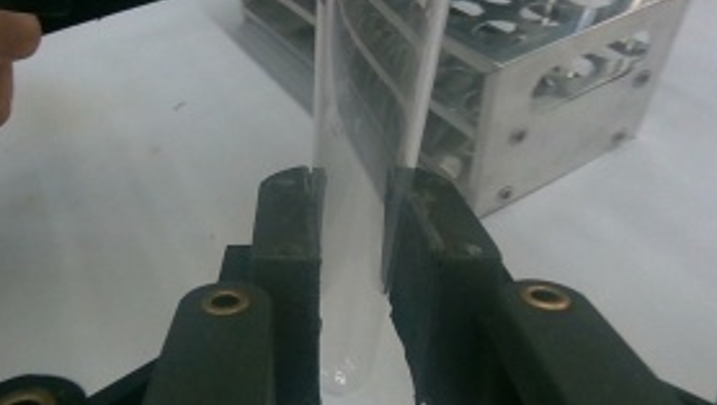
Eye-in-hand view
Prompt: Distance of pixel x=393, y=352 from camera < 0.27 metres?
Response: yes

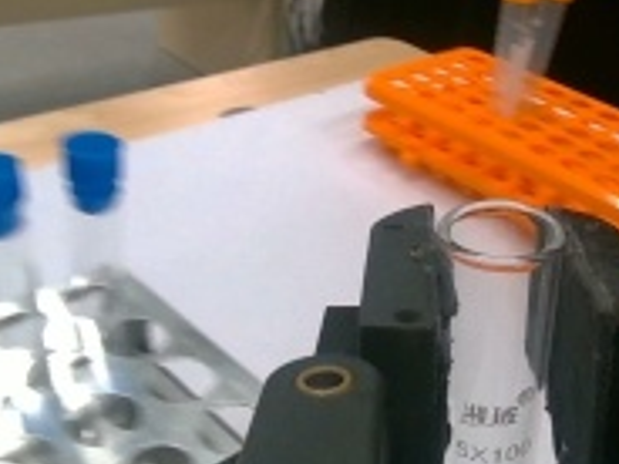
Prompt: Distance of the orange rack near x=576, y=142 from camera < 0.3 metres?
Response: no

